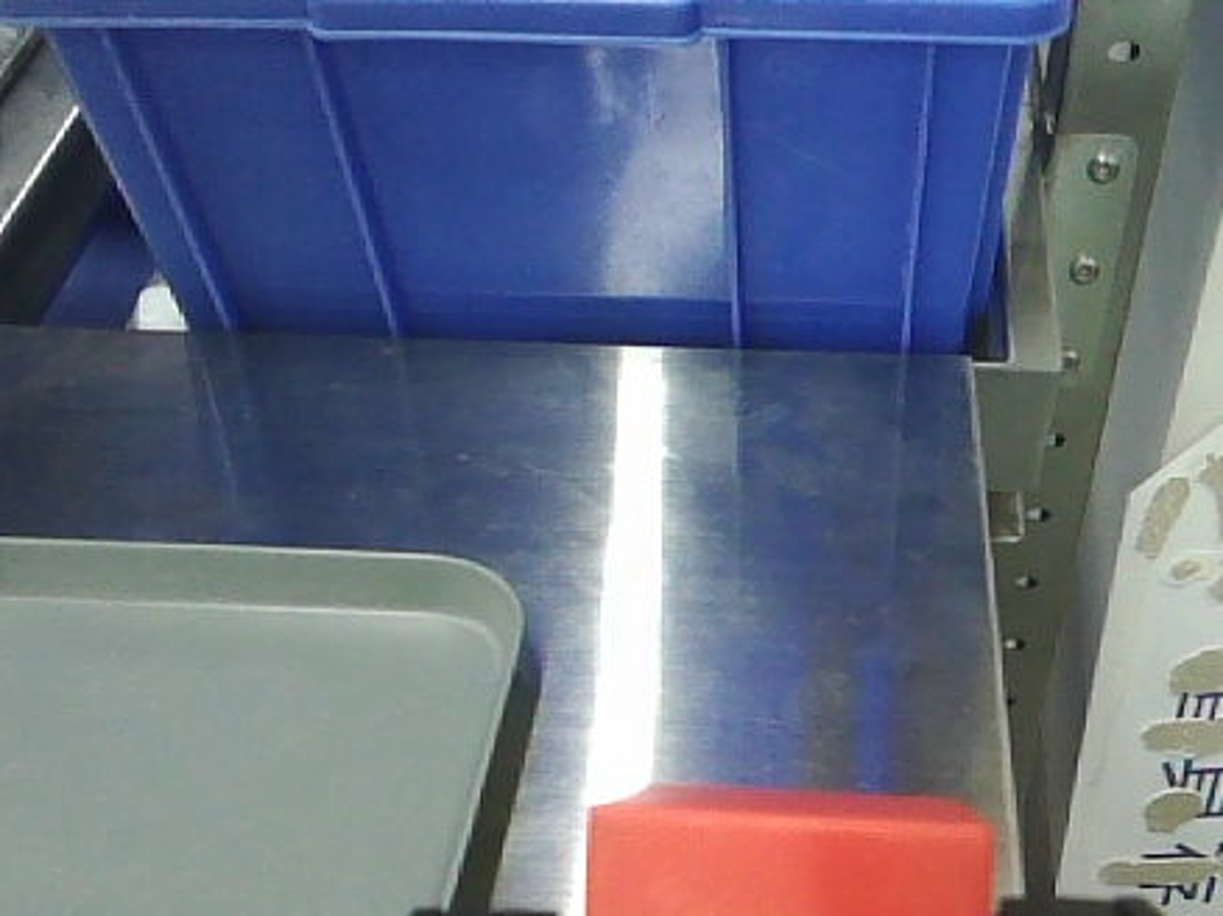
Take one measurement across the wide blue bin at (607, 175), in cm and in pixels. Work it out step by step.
Actual span ≈ 31.9 cm
Endpoints: (118, 175), (1003, 175)
Apparent span = 1003 - 118 = 885 px
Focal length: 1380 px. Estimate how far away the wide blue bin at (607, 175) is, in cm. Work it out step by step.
Depth = focal length · actual span / apparent span = 1380 · 31.9 / 885 = 49.7 cm
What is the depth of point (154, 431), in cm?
50.4
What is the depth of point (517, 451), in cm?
49.4
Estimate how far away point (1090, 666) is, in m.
0.92
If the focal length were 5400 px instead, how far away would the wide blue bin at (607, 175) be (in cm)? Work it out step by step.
Depth = focal length · actual span / apparent span = 5400 · 31.9 / 885 = 194.6 cm
